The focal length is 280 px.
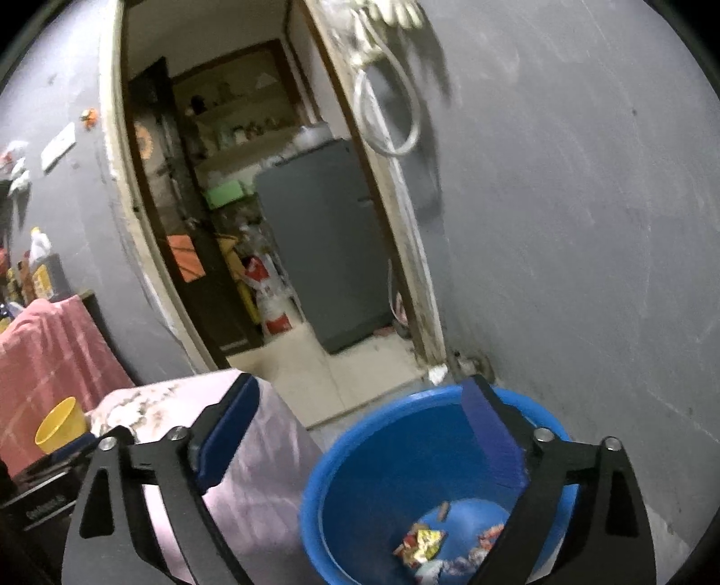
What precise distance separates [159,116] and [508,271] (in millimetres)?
1857

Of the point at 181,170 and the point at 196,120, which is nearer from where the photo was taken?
the point at 181,170

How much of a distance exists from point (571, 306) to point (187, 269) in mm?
1664

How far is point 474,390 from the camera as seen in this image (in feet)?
0.31

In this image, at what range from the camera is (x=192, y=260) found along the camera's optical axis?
1.34 m

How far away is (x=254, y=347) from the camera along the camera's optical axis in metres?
1.58

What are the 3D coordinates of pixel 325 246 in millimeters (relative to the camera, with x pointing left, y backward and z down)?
(125, -1091, -212)

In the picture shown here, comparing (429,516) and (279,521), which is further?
(429,516)

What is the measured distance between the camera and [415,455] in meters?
0.34

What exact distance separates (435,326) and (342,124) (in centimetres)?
111.9

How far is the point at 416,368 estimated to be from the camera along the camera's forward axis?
39.02 inches

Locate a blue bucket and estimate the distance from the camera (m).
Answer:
(396, 473), 0.335 m

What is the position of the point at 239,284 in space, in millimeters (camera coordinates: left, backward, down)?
(699, -1543, -93)

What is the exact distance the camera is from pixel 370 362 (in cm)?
113.0

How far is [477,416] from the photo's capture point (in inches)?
3.53

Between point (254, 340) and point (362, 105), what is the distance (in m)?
1.41

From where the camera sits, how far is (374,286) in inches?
47.43

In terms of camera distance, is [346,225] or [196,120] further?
[196,120]
